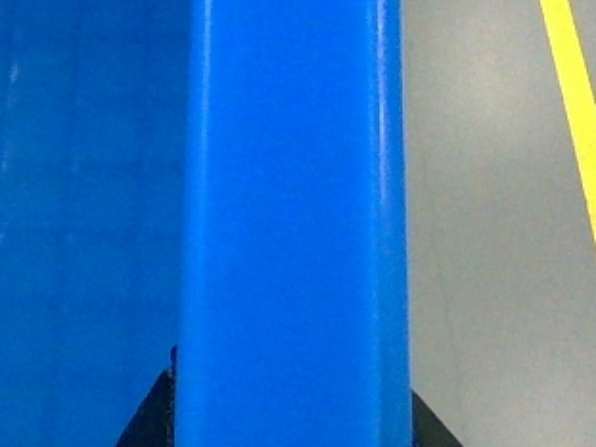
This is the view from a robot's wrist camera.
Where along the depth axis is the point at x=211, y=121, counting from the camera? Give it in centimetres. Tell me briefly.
I'd estimate 6.7 centimeters.

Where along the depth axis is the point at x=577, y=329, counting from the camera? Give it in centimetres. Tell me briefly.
I'd estimate 126.5 centimeters.

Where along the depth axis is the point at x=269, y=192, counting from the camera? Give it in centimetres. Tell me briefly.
I'd estimate 6.7 centimeters.

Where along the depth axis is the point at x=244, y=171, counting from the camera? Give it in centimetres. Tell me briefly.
I'd estimate 6.7 centimeters.

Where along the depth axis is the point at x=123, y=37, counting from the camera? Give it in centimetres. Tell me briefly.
I'd estimate 23.9 centimeters.

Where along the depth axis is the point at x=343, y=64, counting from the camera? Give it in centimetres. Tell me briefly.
I'd estimate 6.9 centimeters.

